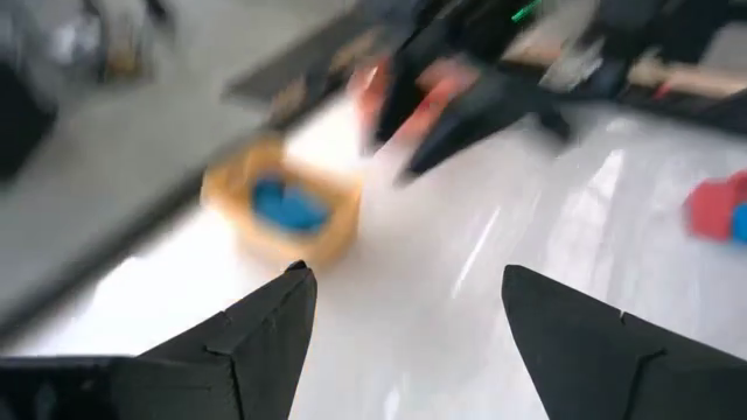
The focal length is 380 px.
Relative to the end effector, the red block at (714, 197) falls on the right.
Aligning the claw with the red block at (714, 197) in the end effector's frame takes 0.344 metres right and 0.063 metres down.
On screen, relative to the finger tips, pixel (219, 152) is higher.
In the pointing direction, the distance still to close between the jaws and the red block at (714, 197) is 0.279 metres.
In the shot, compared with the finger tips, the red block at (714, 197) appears higher.
